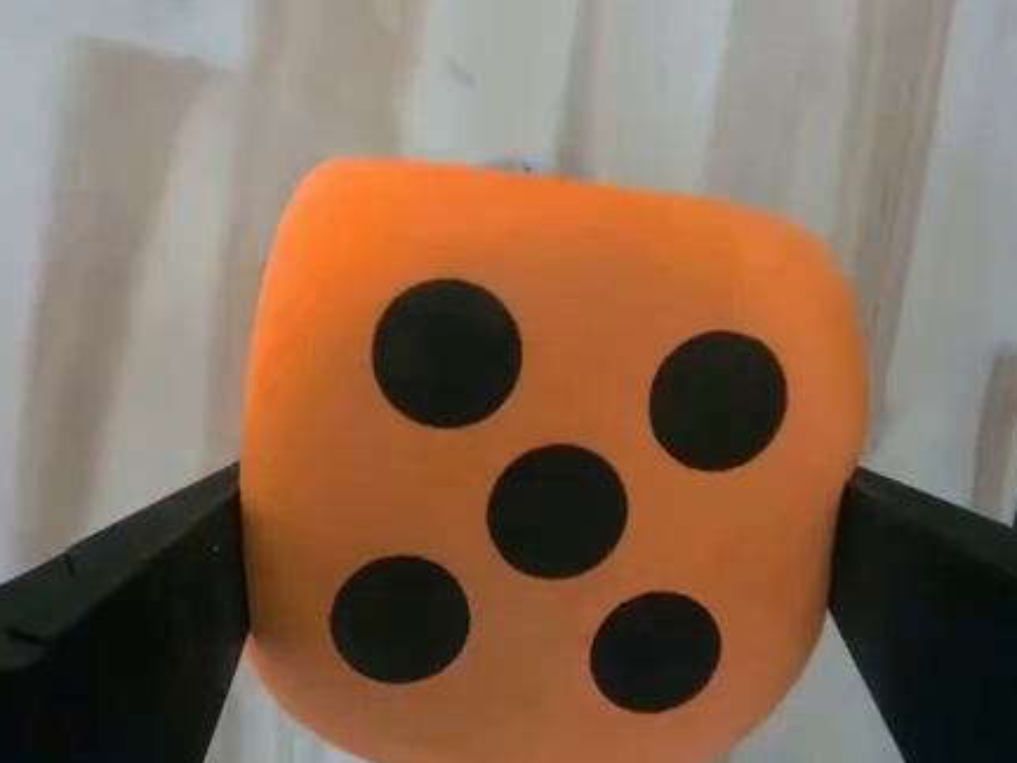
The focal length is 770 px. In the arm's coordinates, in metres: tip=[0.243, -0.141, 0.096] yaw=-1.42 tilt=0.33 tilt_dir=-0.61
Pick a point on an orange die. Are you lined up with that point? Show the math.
Orange die: pixel (556, 408)
Spot straight below the gripper: (542, 485)
Offset right in the image: about -0.005 m
Offset up in the image: about 0.015 m
Image right, in the arm's axes = (cos(yaw), sin(yaw)) = (cos(-1.42), sin(-1.42)) = (0.150, -0.989)
Image up, in the arm's axes = (-sin(yaw), cos(yaw)) = (0.989, 0.150)
Move = offset right * image right + offset up * image up = -0.005 * (0.150, -0.989) + 0.015 * (0.989, 0.150) = (0.014, 0.007) m
New position = tip + move = (0.243, -0.141) + (0.014, 0.007) = (0.257, -0.134) m
Distance to move = sqrt(0.014^2 + 0.007^2) = 0.016 m
Lined up (within 0.02 m)? 0.016 < 0.02, so yes
